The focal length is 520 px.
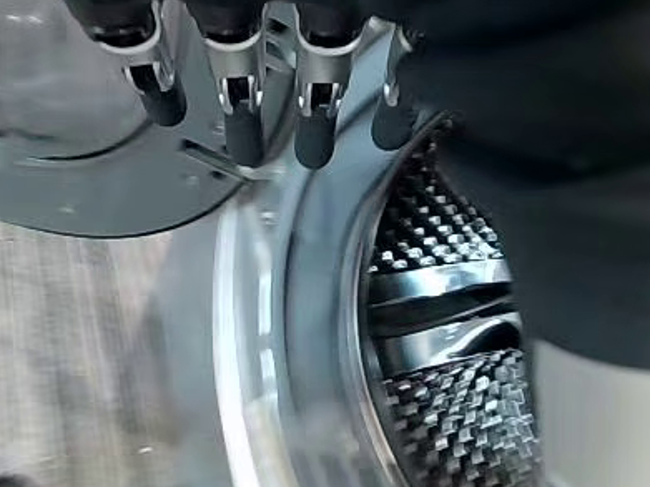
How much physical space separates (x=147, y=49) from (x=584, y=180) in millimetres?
110

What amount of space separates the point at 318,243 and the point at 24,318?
394mm

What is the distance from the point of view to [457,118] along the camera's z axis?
0.236 feet

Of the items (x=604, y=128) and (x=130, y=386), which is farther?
(x=130, y=386)

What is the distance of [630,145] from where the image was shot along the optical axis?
5.8 centimetres

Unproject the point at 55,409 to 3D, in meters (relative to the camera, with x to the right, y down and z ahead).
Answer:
(-0.293, 0.182, 0.546)

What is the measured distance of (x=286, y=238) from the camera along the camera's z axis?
400 mm

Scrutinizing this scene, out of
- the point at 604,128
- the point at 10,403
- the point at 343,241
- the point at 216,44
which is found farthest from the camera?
the point at 10,403

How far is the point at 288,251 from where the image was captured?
404mm

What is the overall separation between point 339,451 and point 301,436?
31mm

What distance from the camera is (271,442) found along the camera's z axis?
1.330 feet

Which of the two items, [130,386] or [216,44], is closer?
[216,44]

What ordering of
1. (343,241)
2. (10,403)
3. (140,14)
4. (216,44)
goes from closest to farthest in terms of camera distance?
(140,14), (216,44), (343,241), (10,403)

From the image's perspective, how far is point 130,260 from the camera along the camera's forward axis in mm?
668

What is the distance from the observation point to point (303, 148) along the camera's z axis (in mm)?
183

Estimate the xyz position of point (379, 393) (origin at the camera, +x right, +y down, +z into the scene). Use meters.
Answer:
(0.041, 0.115, 0.400)

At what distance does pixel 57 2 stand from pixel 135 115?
7.0 cm

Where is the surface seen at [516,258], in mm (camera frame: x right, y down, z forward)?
(28, 2, 77)

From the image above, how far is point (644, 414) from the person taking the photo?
76mm

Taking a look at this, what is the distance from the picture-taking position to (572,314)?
2.89 inches

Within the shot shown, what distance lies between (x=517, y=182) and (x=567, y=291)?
1.7 cm

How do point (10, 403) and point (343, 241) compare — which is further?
point (10, 403)

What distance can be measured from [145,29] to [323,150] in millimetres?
80
